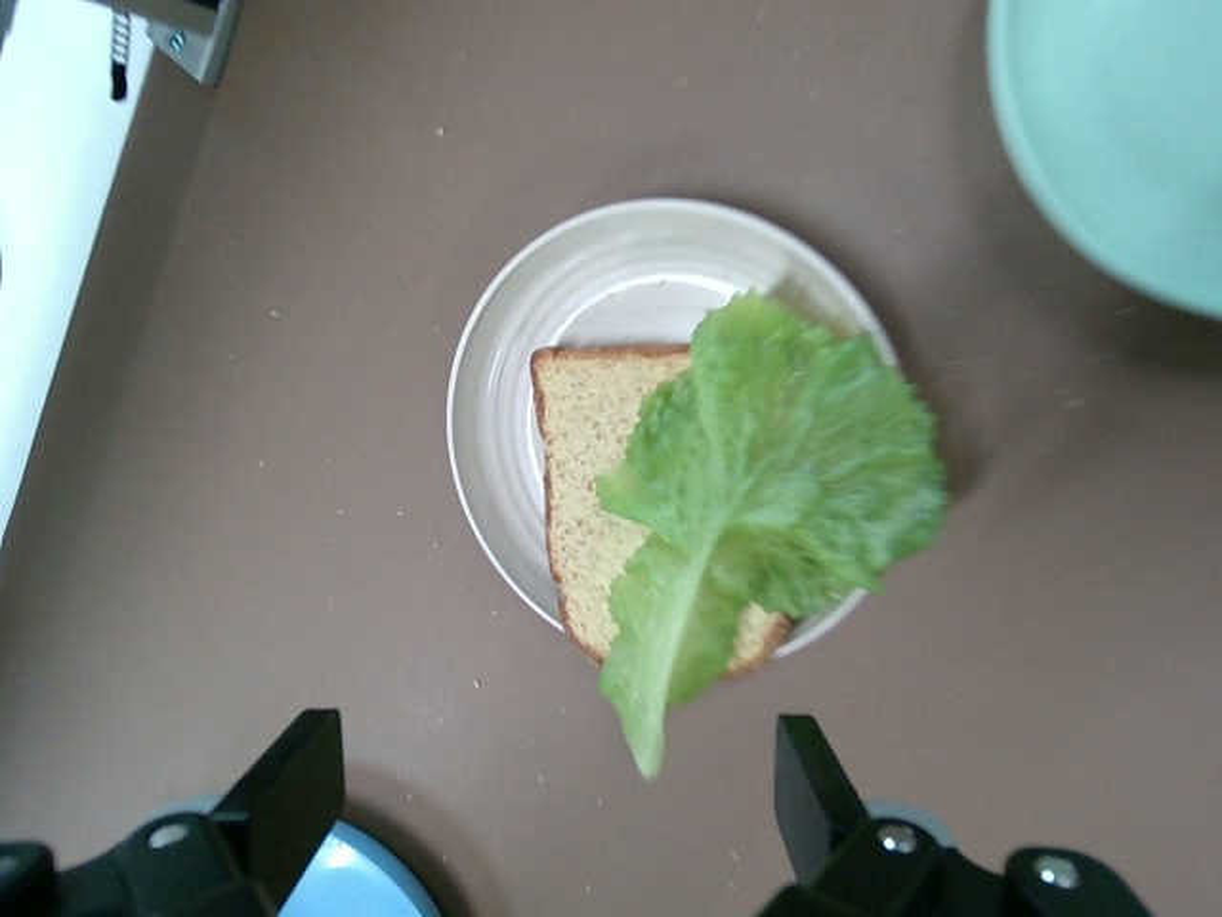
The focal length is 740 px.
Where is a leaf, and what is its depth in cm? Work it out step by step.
Position in the image: (781, 480)
Edges: (609, 606), (893, 365)
Span in pixels = sqrt((893 - 609)^2 + (606 - 365)^2) = 372 px
Physical span: about 14.0 cm
Depth = focal length * physical span / span in pixels = 740 * 14.0 / 372 = 27.8 cm
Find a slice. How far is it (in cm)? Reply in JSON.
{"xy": [583, 497], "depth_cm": 31.8}
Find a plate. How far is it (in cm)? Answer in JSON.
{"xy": [508, 344], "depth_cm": 33.1}
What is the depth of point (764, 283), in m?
0.285
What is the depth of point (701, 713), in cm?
36.0
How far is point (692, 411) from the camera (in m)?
0.273
